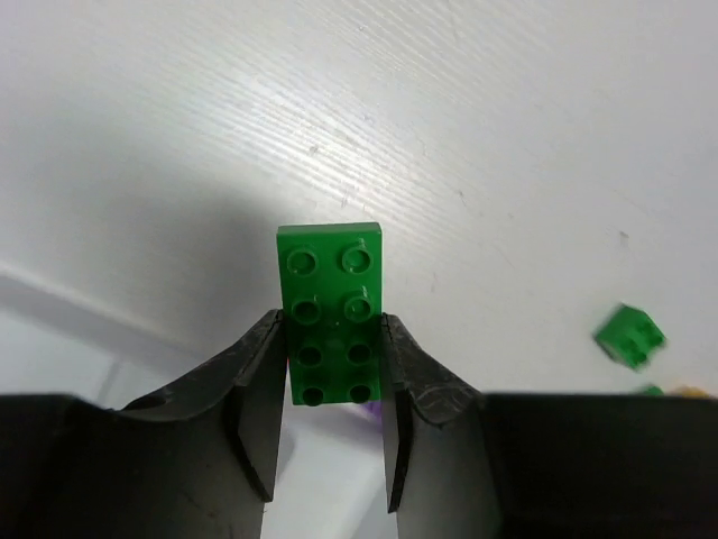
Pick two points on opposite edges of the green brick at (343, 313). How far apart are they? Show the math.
Actual span: about 3.1 cm
Endpoints: (285, 316), (381, 312)
Span in the image = sqrt((381 - 285)^2 + (316 - 312)^2) = 96 px
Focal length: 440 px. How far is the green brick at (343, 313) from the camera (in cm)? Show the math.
Depth = focal length * actual span / span in the image = 440 * 3.1 / 96 = 14.2 cm
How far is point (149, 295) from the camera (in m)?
0.24
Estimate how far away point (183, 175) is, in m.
0.23
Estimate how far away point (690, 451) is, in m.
0.03
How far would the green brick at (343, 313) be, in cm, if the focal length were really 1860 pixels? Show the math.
Depth = focal length * actual span / span in the image = 1860 * 3.1 / 96 = 60.1 cm
